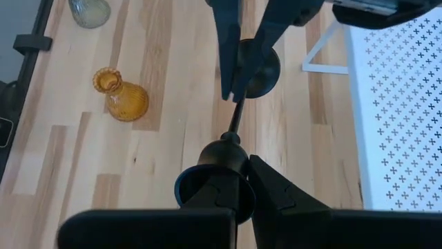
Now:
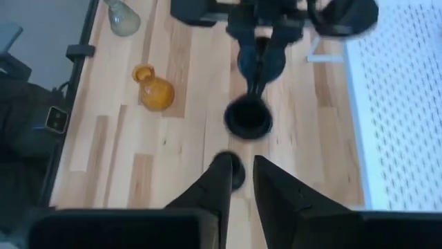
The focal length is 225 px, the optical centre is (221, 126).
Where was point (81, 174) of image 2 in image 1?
[28, 198]
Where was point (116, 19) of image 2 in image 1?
[78, 7]
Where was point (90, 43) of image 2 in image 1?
[45, 34]
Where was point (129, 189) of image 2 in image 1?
hidden
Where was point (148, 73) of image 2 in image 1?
[114, 80]
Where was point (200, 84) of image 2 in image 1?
[179, 91]
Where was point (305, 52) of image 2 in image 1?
[300, 61]
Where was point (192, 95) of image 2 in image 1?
[169, 104]
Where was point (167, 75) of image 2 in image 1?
[141, 78]
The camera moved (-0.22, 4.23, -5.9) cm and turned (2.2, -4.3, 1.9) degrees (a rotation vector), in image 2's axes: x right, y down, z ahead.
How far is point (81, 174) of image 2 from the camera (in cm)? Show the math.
Match in image 1: (28, 198)
Lens distortion: small
Corrected for the turn = (28, 198) rotated by (-2.2, 4.3, -1.9) degrees = (56, 209)
Shift in y = 209 − 174 = 35 px
Pixels from centre = 209 − 126 = 83 px
Depth = (focal length × move down − pixels from centre × move ahead) ÷ shift = (225 × 4.23 − 83 × (-5.9)) ÷ 35 = (951.75 − (-489.7)) ÷ 35 = 1441.45 ÷ 35 = 41.2 cm
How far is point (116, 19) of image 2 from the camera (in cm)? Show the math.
Match in image 1: (78, 7)
Lens distortion: small
Corrected for the turn = (78, 7) rotated by (-2.2, 4.3, -1.9) degrees = (100, 27)
Shift in x = 100 − 116 = -16 px
Pixels from centre = 100 − 221 = -121 px
Depth = (focal length × move right − pixels from centre × move ahead) ÷ shift = (225 × (-0.22) − (-121) × (-5.9)) ÷ (-16) = (-49.5 − 713.9) ÷ (-16) = -763.4 ÷ (-16) = 47.7 cm
